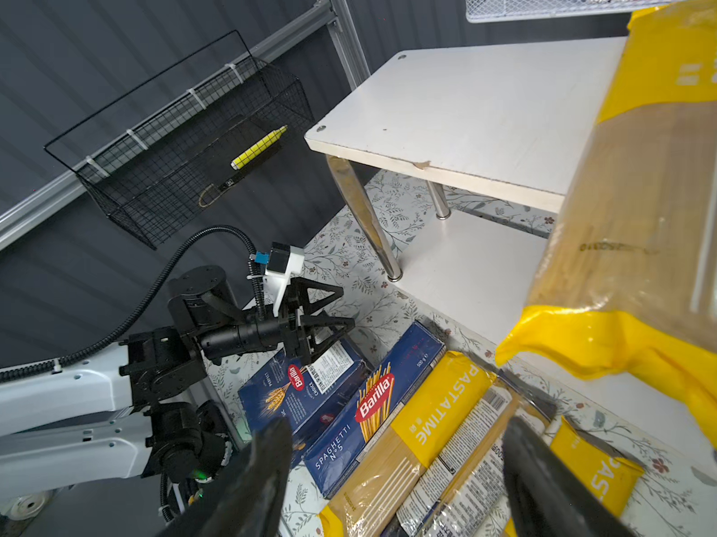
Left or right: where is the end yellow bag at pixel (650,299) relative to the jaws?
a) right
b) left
a)
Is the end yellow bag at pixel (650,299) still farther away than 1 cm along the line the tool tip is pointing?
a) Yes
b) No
a)
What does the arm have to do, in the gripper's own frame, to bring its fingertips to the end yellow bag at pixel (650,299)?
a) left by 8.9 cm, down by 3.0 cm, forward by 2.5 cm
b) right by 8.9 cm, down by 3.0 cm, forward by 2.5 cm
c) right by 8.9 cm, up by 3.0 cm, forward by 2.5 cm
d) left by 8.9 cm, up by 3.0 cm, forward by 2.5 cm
c)
